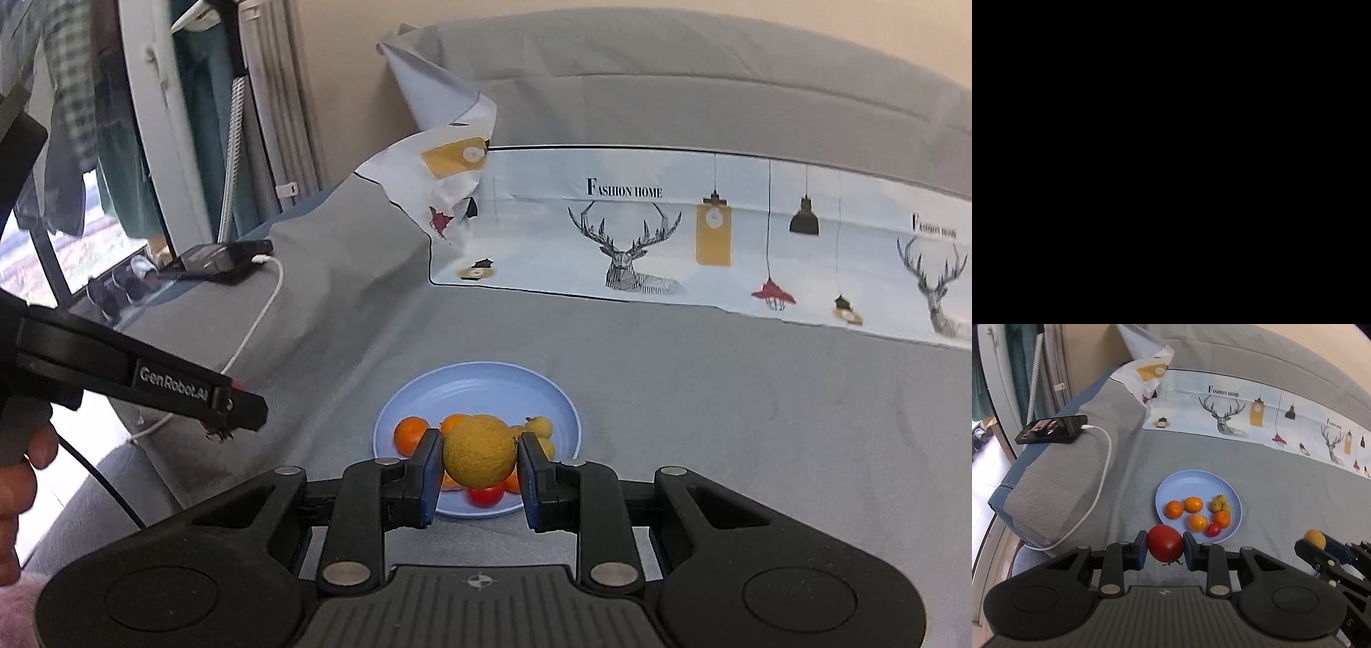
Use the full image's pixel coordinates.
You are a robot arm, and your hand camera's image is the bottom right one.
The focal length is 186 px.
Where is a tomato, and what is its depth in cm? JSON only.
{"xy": [1165, 543], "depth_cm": 12.9}
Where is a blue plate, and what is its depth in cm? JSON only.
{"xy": [1236, 498], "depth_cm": 40.5}
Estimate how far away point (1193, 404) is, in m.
0.651
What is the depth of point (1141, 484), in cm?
43.7
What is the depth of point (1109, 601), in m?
0.053
